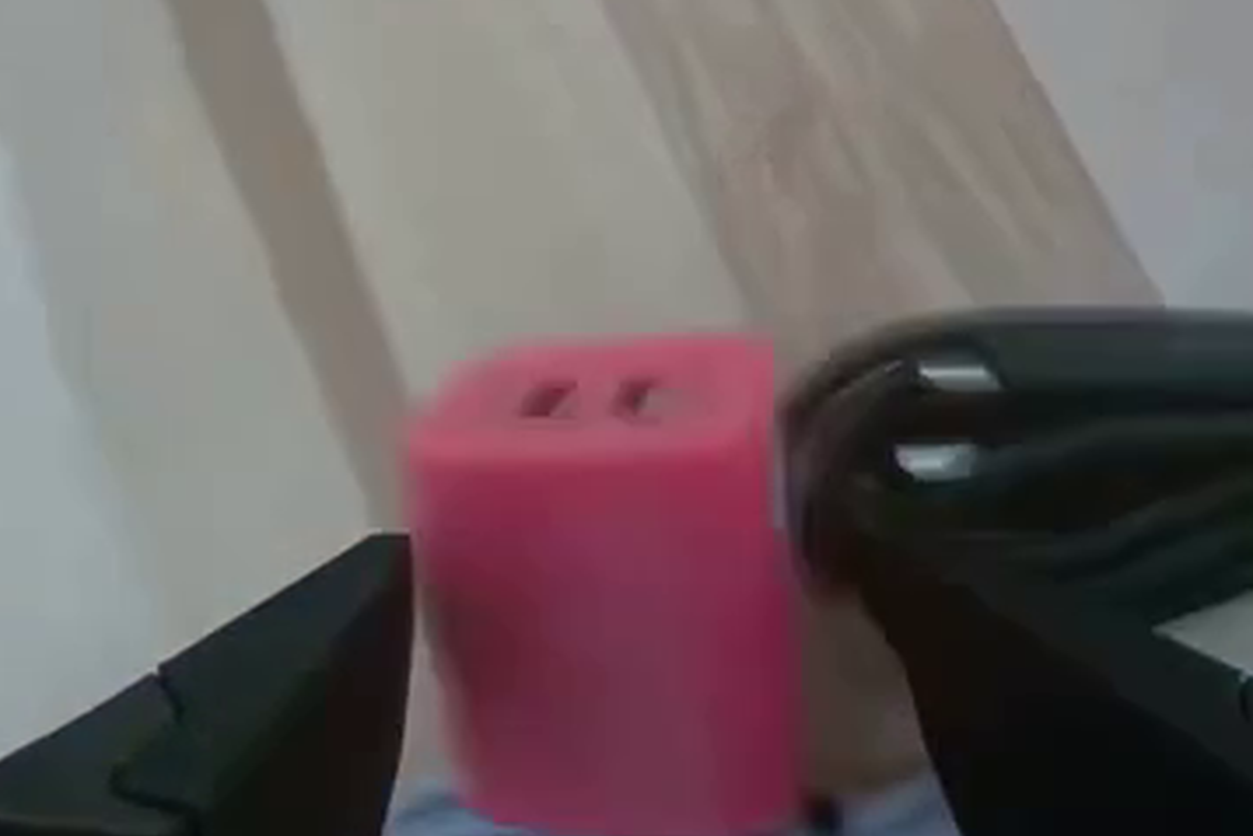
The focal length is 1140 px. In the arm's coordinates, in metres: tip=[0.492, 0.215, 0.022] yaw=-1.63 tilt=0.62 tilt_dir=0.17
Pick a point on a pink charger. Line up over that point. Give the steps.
Pink charger: at (607, 585)
Going straight down, the gripper lands at: (664, 577)
Gap right in the image ≈ -0.005 m
Gap up in the image ≈ -0.001 m
Image right, in the arm's axes = (cos(yaw), sin(yaw)) = (cos(-1.63), sin(-1.63)) = (-0.059, -0.998)
Image up, in the arm's axes = (-sin(yaw), cos(yaw)) = (0.998, -0.059)
Move = gap right · image right + gap up · image up = -0.005 · (-0.059, -0.998) + (-0.001) · (0.998, -0.059) = (-0.001, 0.005) m
Target = tip + move = (0.492, 0.215) + (-0.001, 0.005) = (0.491, 0.220) m
Distance to move = √((-0.001)² + 0.005²) = 0.005 m
Lined up to begin with (within 0.02 m)? 0.005 < 0.02, so yes
